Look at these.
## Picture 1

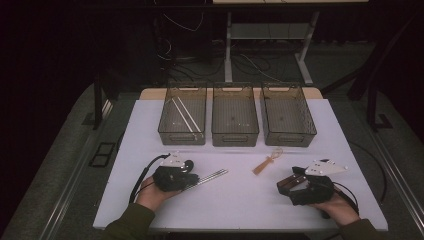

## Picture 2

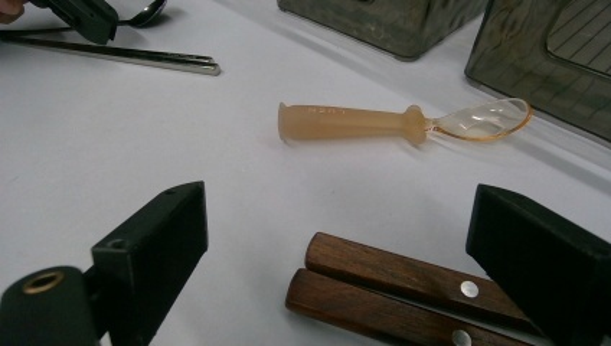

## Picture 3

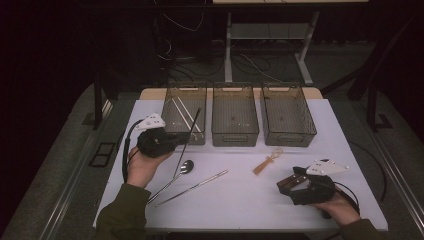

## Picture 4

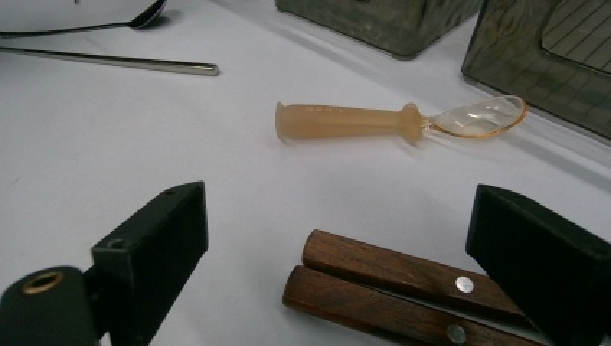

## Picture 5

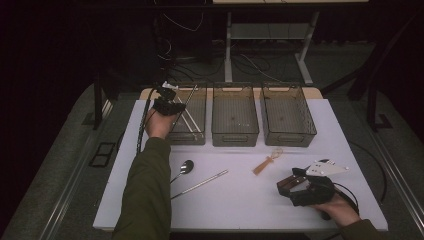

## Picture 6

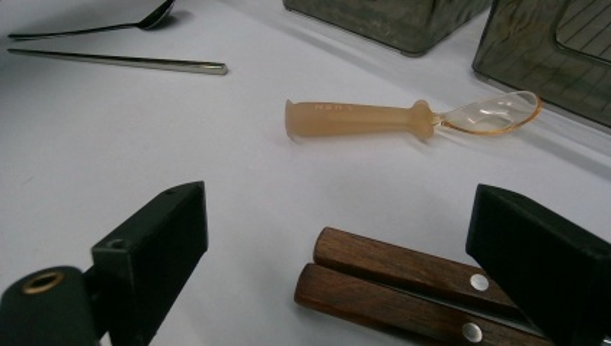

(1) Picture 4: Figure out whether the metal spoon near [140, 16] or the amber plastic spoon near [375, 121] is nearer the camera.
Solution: The amber plastic spoon is closer.
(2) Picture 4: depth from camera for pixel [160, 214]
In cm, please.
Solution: I'd say 6.8 cm.
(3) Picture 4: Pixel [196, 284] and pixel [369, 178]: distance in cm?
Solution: Close to 9.4 cm.
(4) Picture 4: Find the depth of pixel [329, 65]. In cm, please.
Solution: It's 22.4 cm away.
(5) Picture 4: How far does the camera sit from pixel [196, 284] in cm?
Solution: Maybe 13.3 cm.
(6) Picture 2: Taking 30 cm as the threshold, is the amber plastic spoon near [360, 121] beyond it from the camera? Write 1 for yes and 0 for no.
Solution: 0
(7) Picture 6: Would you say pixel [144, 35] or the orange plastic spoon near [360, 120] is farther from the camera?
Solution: I think pixel [144, 35].
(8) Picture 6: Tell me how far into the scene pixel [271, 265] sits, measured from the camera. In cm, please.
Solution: 13.4 cm, roughly.
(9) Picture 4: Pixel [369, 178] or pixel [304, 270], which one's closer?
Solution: Pixel [304, 270] is closest.
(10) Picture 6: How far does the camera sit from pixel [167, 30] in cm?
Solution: Somewhere near 29.3 cm.
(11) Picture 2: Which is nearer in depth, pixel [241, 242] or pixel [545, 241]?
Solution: Pixel [545, 241] sits closer.
